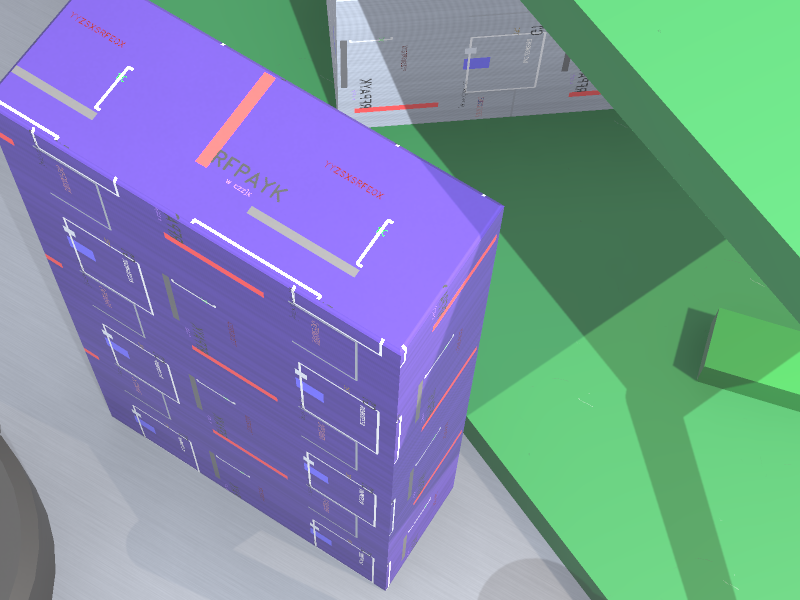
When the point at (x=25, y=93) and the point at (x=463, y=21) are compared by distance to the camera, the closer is the point at (x=25, y=93).
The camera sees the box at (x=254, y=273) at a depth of 12.6 inches.
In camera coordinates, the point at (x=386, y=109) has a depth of 20.2 inches.
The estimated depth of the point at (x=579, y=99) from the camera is 20.5 inches.
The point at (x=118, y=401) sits 18.9 inches from the camera.
